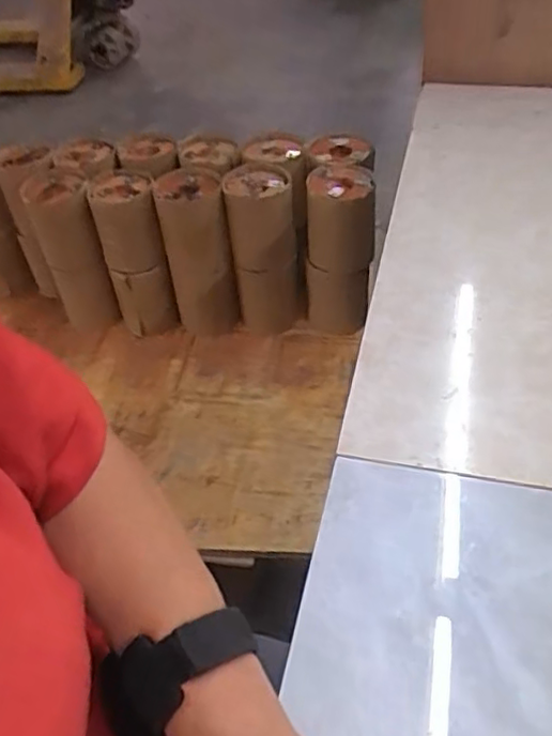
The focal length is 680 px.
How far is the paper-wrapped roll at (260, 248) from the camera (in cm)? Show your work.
Opposite edges: (254, 162), (272, 333)
Real size ≈ 23.1 cm
Apparent size = √((272 - 254)² + (333 - 162)²) = 172 px
Depth = focal length × real size / apparent size = 680 × 23.1 / 172 = 91.3 cm
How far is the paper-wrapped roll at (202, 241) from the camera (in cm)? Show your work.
Opposite edges: (182, 167), (215, 335)
Real size ≈ 23.0 cm
Apparent size = √((215 - 182)² + (335 - 167)²) = 171 px
Depth = focal length × real size / apparent size = 680 × 23.0 / 171 = 91.5 cm
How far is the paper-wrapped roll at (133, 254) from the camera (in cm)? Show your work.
Opposite edges: (114, 172), (150, 335)
Real size ≈ 22.5 cm
Apparent size = √((150 - 114)² + (335 - 172)²) = 167 px
Depth = focal length × real size / apparent size = 680 × 22.5 / 167 = 91.6 cm
